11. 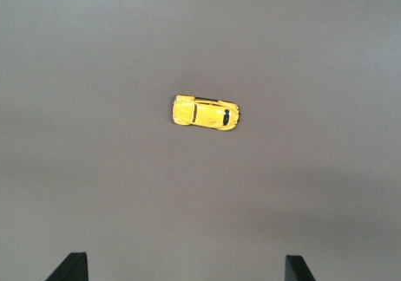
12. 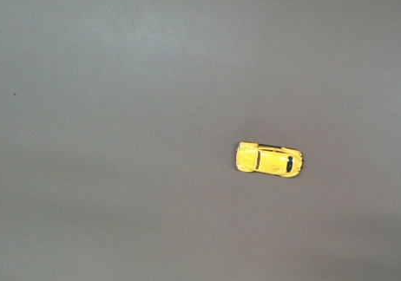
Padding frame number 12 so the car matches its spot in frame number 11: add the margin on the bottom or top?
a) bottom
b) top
a
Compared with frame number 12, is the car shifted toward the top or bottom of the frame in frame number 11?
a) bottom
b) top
b
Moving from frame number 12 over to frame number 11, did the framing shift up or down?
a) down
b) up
a
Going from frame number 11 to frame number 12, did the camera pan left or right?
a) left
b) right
a
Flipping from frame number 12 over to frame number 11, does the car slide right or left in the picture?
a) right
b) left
b
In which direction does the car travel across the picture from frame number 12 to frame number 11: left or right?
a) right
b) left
b
